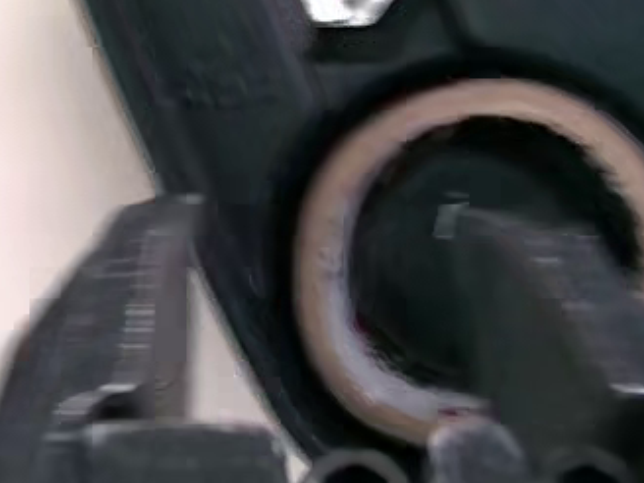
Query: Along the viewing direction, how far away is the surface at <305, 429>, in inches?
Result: 4.0 in.
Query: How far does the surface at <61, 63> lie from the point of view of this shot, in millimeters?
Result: 150 mm.
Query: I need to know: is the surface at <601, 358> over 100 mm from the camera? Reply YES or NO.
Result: NO.
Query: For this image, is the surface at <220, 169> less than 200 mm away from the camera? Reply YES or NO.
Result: YES.
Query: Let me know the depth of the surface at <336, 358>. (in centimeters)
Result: 10.5 cm.
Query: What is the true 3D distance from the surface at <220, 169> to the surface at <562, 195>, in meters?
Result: 0.045 m.
